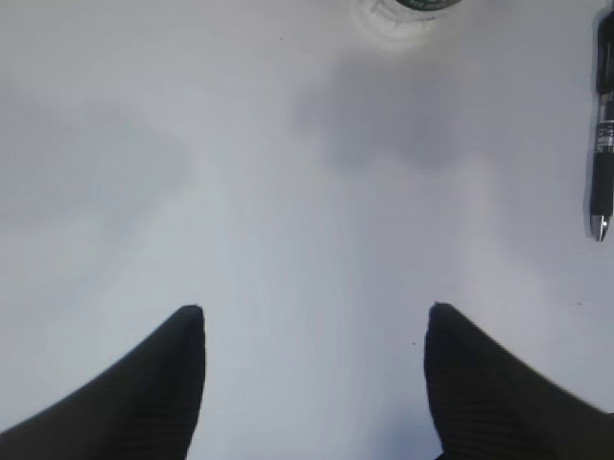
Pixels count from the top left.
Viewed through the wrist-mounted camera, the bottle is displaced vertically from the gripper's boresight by 3.1 inches up.
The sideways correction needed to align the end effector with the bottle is 1.9 inches to the right.
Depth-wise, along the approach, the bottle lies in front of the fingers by 7.8 inches.
